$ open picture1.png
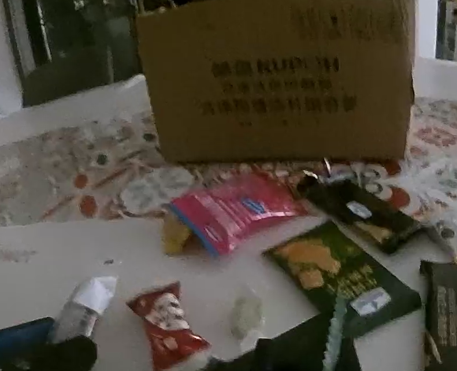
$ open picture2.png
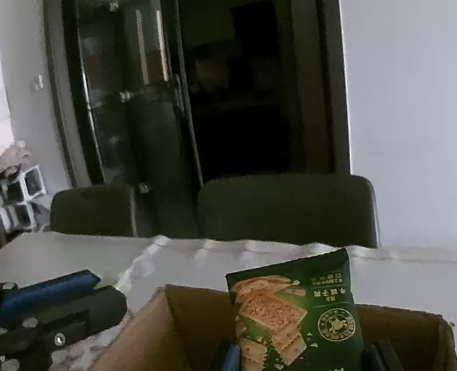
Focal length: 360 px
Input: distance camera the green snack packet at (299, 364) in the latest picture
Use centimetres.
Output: It's about 10 cm away.
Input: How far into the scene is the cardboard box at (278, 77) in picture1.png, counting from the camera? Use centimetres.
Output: Approximately 28 cm.
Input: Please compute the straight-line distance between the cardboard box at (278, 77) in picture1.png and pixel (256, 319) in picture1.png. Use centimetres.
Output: I get 19 cm.
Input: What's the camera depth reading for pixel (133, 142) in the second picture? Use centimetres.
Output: 186 cm or so.
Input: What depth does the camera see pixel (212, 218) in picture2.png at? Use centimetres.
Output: That's 74 cm.
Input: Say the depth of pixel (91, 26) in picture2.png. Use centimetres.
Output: It's about 174 cm away.
